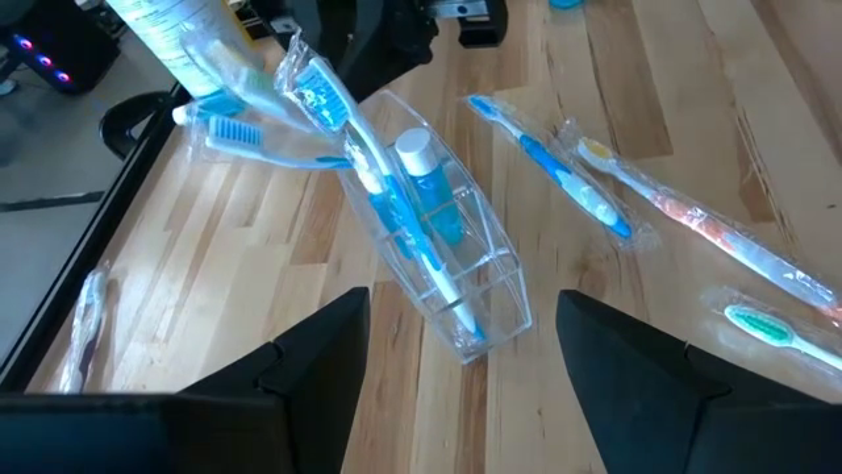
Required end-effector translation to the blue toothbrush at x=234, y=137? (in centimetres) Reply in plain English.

The move is 11 centimeters left, 3 centimeters up and 13 centimeters forward.

